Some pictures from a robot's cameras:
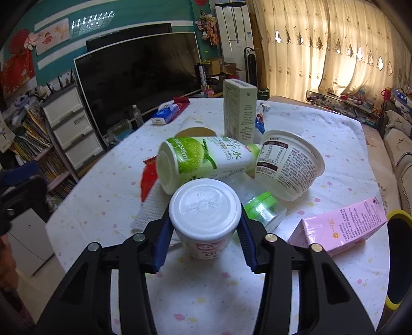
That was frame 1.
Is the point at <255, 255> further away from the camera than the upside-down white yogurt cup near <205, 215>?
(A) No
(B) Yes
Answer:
(A)
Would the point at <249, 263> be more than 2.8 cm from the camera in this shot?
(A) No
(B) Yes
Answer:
(B)
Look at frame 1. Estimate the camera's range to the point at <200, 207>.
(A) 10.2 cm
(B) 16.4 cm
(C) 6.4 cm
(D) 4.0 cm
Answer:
(A)
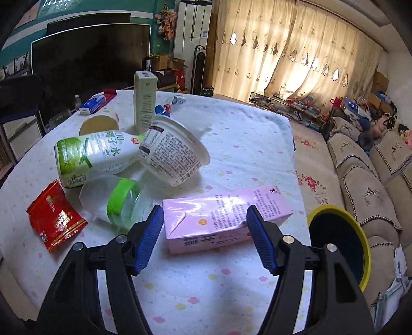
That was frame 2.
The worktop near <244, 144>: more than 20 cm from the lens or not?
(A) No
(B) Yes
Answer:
(B)
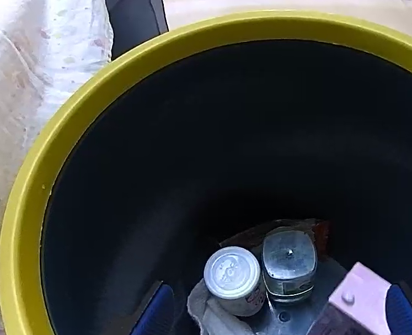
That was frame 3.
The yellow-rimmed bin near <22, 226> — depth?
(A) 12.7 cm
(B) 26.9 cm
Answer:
(A)
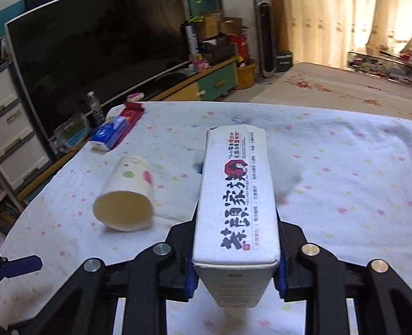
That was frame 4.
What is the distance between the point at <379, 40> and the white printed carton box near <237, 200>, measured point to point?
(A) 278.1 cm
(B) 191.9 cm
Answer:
(A)
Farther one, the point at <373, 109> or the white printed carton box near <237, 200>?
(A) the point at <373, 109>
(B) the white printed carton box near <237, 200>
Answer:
(A)
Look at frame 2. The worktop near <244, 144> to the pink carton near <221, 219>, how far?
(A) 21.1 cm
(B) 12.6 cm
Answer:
(A)
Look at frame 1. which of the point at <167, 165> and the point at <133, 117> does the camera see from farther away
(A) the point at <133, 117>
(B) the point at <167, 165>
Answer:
(A)
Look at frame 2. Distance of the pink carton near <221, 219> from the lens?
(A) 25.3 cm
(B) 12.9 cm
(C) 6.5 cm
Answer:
(B)
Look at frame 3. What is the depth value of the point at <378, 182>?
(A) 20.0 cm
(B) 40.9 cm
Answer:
(A)
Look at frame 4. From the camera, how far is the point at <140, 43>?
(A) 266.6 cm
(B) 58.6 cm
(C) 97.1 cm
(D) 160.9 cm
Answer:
(D)
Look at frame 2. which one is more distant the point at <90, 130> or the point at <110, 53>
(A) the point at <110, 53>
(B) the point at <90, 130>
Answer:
(A)
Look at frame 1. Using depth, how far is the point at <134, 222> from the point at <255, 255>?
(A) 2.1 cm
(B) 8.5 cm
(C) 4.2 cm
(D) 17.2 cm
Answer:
(D)
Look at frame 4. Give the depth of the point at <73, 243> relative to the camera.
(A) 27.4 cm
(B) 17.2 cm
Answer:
(A)
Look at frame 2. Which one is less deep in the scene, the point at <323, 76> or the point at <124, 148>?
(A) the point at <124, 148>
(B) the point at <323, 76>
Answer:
(A)
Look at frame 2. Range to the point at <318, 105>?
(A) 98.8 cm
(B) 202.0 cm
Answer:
(B)
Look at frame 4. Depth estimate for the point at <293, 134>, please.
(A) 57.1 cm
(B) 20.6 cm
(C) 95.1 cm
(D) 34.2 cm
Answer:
(D)
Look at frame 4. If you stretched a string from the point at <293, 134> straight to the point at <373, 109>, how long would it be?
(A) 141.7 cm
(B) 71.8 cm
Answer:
(A)
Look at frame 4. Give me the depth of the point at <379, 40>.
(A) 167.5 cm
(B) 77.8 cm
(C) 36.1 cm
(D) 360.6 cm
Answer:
(A)
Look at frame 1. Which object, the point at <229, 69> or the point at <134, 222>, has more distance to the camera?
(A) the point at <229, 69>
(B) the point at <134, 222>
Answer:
(A)
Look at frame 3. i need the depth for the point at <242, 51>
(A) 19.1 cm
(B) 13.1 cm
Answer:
(A)
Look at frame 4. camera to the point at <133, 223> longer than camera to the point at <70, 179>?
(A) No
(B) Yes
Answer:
(A)
